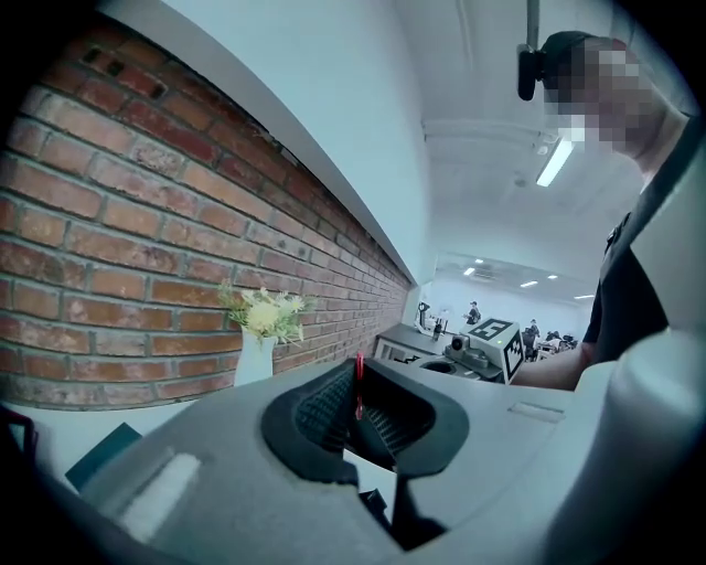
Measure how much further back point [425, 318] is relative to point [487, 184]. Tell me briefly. Approximately 1.0 metres.
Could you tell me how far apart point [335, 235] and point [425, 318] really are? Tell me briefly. roughly 2.8 metres
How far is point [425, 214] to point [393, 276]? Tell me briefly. Roughly 1.0 metres.
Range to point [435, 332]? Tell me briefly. Maybe 1.9 metres.
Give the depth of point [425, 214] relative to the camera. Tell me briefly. Roughly 2.0 metres.
